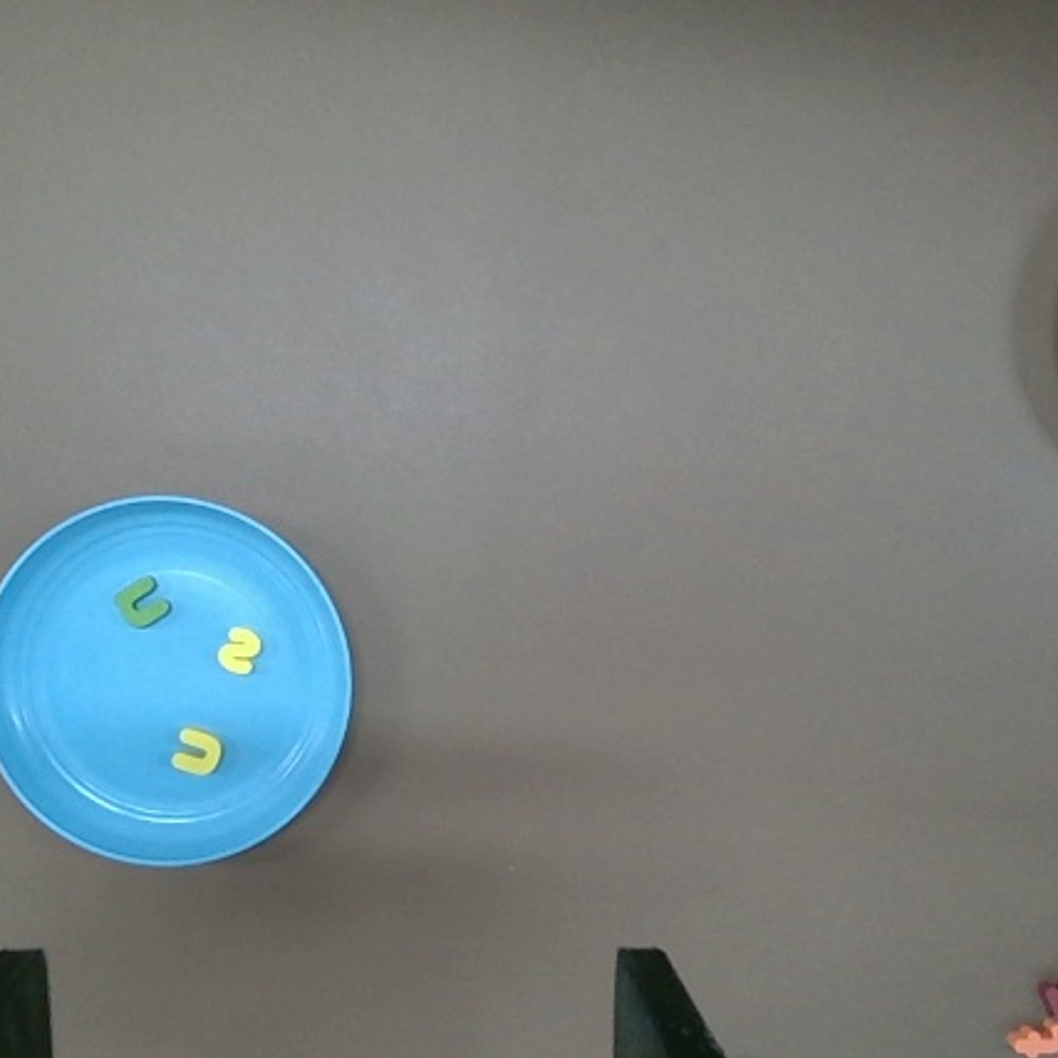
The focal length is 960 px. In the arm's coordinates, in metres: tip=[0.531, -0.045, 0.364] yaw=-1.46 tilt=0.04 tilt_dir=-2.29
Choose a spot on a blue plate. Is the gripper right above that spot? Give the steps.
Blue plate: at (68, 707)
Going straight down, the gripper lands at: (361, 641)
Error right in the picture ≈ -0.161 m
Error up in the picture ≈ -0.031 m
Picture right, in the arm's axes = (cos(yaw), sin(yaw)) = (cos(-1.46), sin(-1.46)) = (0.111, -0.994)
Picture up, in the arm's axes = (-sin(yaw), cos(yaw)) = (0.994, 0.111)
Move = error right × picture right + error up × picture up = -0.161 × (0.111, -0.994) + (-0.031) × (0.994, 0.111) = (-0.049, 0.157) m
Goal = tip + move = (0.531, -0.045) + (-0.049, 0.157) = (0.482, 0.112) m
Length of the move = √((-0.049)² + 0.157²) = 0.164 m
Lined up (within 0.02 m)? 0.164 ≥ 0.02, so no
